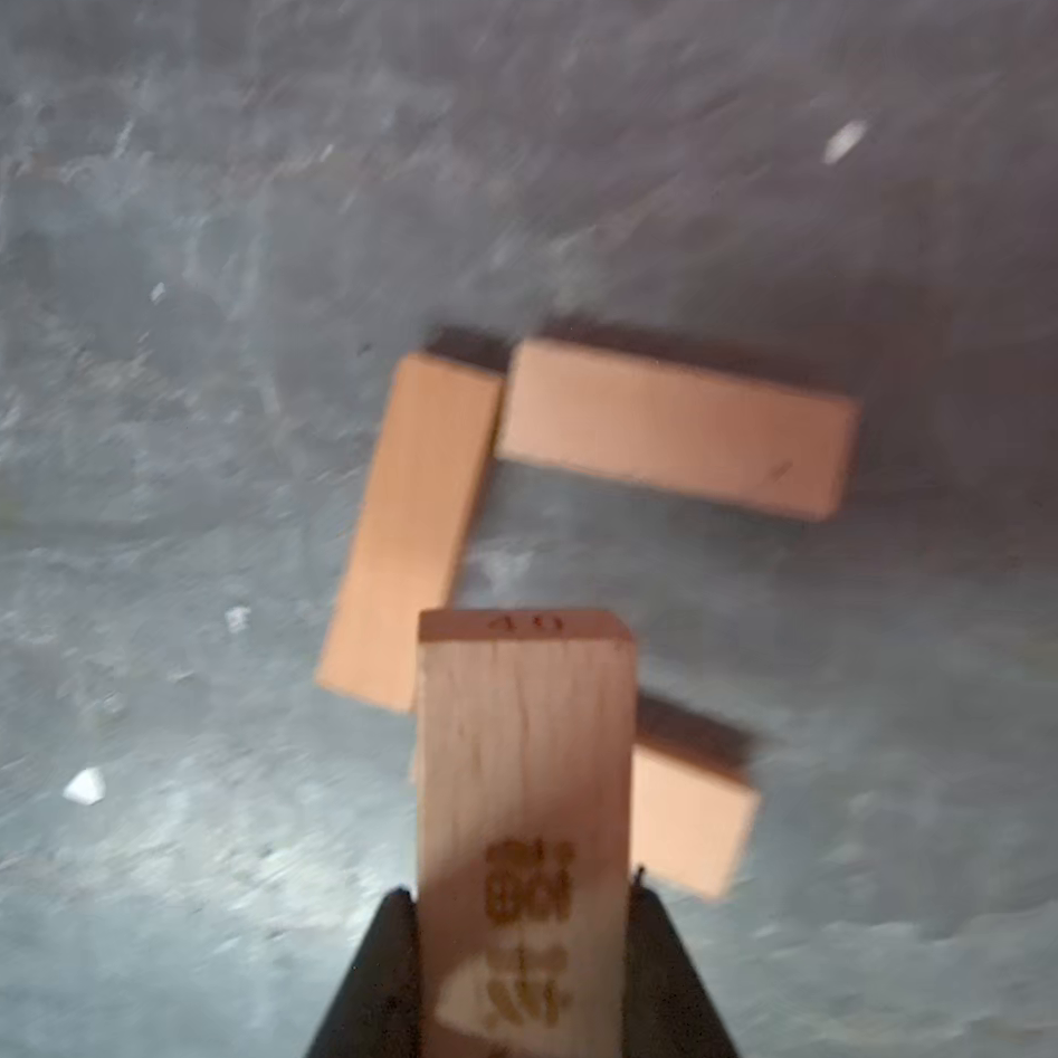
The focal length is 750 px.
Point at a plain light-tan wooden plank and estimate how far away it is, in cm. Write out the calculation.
Location: (527, 679)
Edges: (418, 904), (626, 904)
Apparent span = 626 - 418 = 208 px
Physical span: about 2.4 cm
Distance from the camera = focal length * physical span / apparent span = 750 * 2.4 / 208 = 8.7 cm
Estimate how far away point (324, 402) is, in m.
0.191
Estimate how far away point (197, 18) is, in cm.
19.2
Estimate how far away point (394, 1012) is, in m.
0.076
